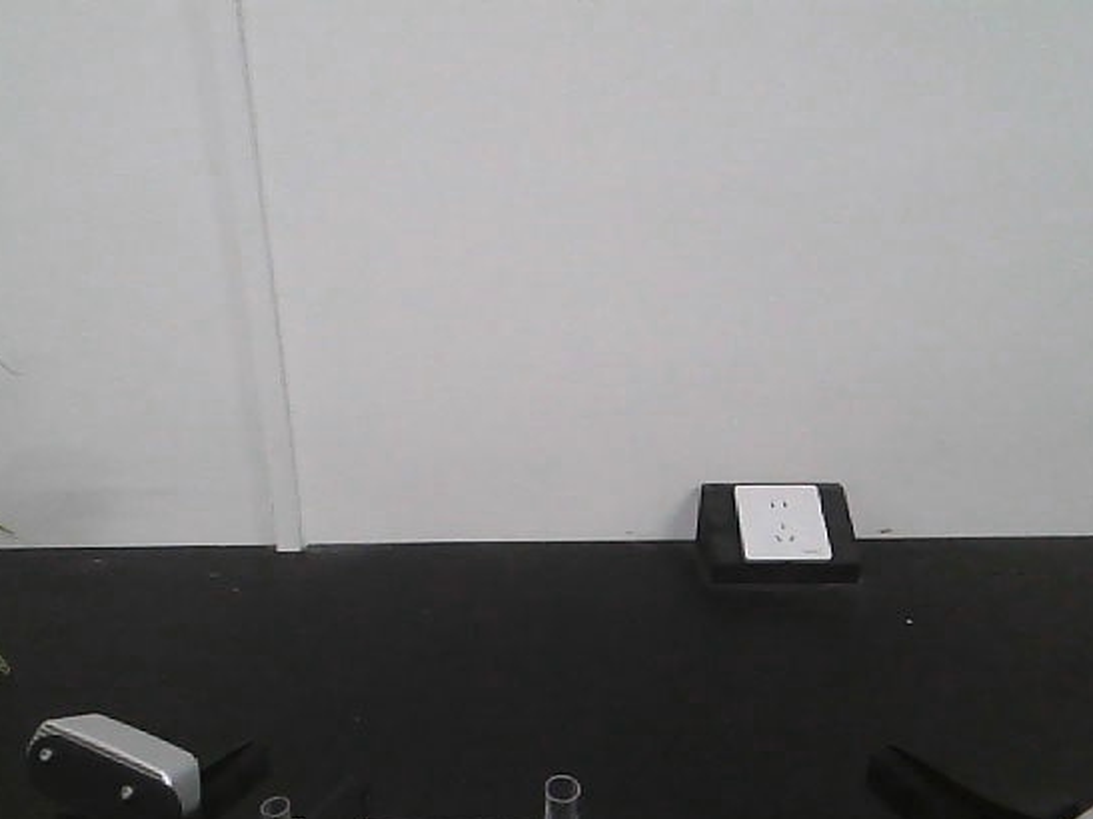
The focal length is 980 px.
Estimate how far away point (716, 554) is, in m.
0.977
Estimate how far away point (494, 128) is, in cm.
87.8
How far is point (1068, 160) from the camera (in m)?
0.901
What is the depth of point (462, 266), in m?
0.931
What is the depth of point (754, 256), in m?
0.934
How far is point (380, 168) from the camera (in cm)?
89.2
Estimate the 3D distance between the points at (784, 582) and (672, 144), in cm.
43.0
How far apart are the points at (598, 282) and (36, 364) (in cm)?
55.8
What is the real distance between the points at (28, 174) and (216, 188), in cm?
16.6
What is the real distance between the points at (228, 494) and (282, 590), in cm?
12.4
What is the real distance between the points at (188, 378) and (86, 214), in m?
0.174
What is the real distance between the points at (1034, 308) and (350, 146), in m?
0.670
